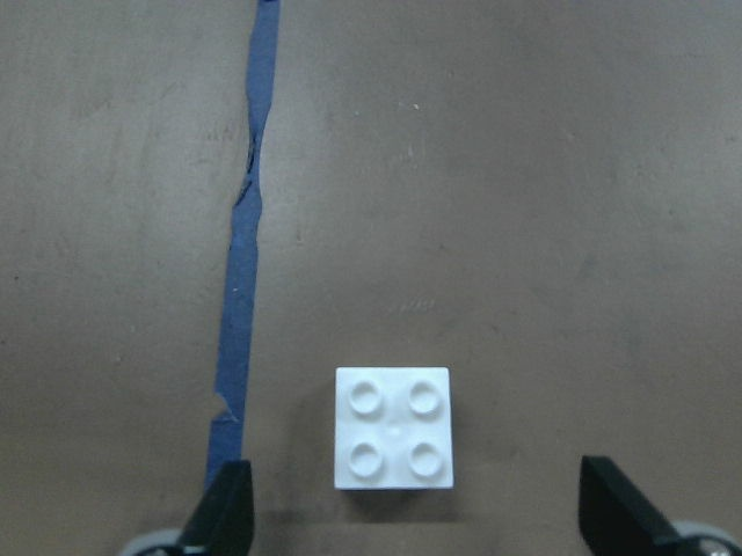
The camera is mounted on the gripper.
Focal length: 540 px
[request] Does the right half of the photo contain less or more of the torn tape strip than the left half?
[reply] less
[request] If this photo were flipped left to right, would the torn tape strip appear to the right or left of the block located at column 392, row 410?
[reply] right
